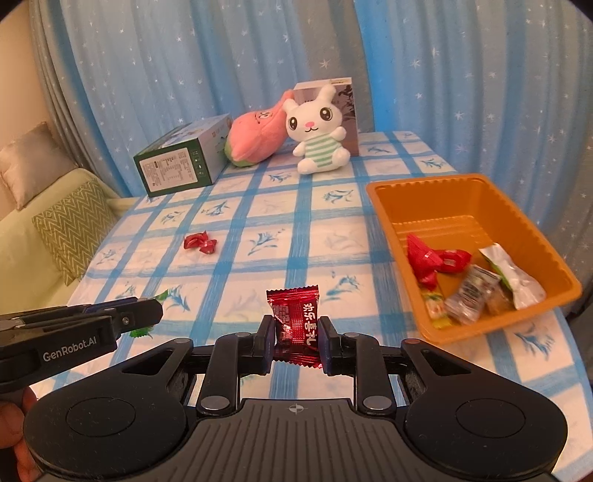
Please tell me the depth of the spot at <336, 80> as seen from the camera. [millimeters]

Depth: 561 mm.

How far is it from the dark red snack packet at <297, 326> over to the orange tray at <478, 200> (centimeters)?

It's about 41.6 cm.

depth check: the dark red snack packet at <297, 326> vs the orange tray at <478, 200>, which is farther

The orange tray is further away.

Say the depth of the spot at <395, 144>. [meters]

That's 0.677 m.

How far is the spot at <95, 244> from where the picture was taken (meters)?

It's about 1.088 m away.

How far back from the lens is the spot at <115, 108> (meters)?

Roughly 1.002 m.

